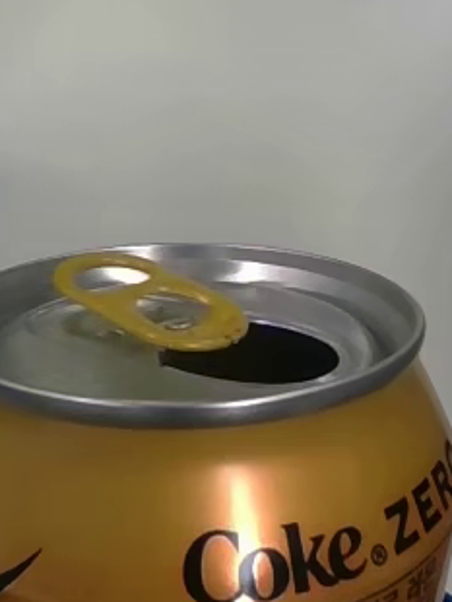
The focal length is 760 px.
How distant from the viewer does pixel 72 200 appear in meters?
0.434

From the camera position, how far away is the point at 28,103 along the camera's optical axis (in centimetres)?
45.2

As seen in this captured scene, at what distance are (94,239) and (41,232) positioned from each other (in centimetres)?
3.0

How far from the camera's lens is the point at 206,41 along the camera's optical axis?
0.477 metres

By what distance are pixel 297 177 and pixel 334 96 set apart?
0.061 metres

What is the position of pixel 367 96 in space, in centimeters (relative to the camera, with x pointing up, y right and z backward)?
(12.4, 8.6, -47.7)

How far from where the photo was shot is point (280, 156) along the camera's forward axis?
45.7cm

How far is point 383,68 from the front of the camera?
484mm

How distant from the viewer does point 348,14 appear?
494 mm

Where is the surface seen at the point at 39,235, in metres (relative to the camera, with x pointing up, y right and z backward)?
(0.036, -0.105, -0.425)

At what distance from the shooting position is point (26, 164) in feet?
1.440

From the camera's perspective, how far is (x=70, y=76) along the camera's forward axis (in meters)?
0.460

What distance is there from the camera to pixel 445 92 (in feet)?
1.585

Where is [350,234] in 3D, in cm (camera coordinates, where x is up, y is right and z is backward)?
(3.8, 7.1, -44.6)

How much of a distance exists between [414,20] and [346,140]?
0.329 ft
